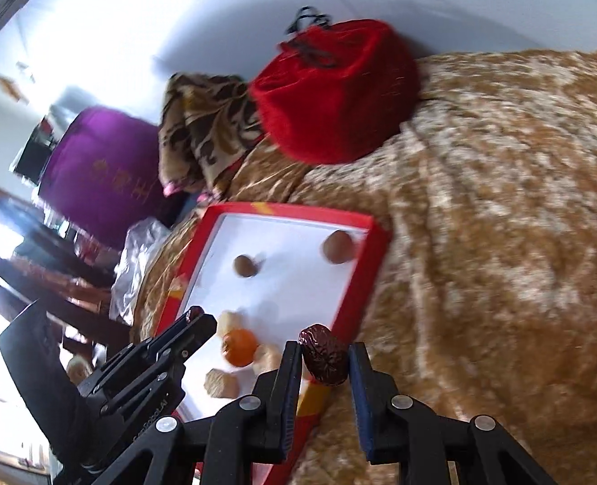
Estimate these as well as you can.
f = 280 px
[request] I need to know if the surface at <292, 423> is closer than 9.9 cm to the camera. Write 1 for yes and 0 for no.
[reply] 1
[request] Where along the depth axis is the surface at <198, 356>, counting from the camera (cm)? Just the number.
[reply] 28.7
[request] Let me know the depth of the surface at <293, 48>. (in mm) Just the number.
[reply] 207
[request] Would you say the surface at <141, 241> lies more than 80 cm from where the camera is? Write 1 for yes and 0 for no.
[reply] 0
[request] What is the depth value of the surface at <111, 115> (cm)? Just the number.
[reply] 42.6
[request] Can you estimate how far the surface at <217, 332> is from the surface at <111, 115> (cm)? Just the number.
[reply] 49.4
